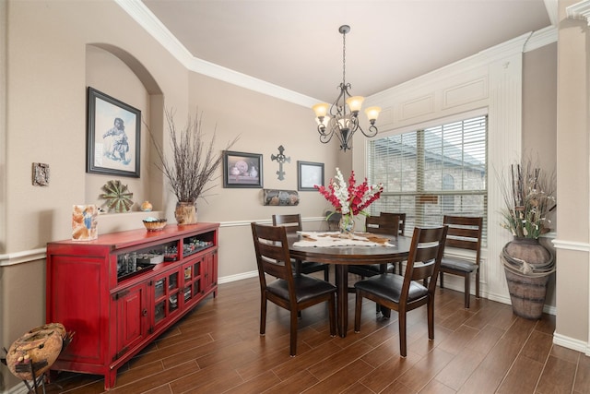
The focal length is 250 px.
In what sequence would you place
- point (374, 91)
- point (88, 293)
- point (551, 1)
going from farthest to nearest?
point (374, 91), point (551, 1), point (88, 293)

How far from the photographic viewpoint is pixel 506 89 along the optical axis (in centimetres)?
294

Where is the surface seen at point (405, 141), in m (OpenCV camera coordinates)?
(1.81, -0.91, 4.05)

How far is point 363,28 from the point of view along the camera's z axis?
264 cm

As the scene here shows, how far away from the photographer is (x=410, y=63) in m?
3.35

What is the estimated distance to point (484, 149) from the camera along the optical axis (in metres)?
3.19

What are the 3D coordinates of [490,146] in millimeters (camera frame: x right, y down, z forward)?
(2436, -631, 3066)

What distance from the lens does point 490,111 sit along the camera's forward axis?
10.1 feet

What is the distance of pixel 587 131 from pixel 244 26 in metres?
3.24

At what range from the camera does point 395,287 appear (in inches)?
81.4

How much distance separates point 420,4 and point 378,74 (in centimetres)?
136

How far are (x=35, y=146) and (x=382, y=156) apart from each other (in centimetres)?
431

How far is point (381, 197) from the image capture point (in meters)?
4.34

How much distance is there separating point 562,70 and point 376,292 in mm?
2464

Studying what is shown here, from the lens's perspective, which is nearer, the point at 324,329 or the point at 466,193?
the point at 324,329

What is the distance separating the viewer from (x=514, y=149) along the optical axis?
113 inches

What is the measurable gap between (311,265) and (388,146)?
8.65ft

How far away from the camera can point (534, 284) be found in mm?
2443

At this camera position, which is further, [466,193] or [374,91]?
[374,91]

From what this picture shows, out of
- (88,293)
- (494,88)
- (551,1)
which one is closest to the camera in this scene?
(88,293)

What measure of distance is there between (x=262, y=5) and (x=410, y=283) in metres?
2.85

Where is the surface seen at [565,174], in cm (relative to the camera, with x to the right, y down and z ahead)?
(230, -19, 209)

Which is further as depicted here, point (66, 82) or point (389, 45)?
point (389, 45)
